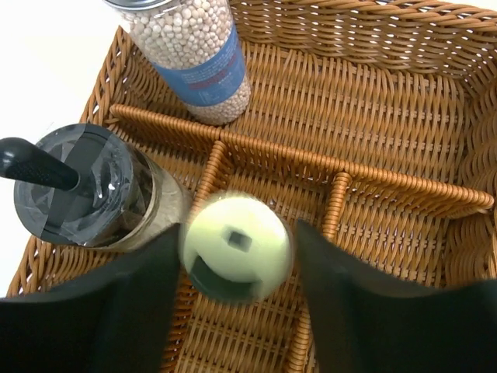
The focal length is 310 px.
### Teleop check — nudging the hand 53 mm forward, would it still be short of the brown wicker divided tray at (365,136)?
yes

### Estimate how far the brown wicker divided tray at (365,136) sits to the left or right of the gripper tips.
right: 3.9 in

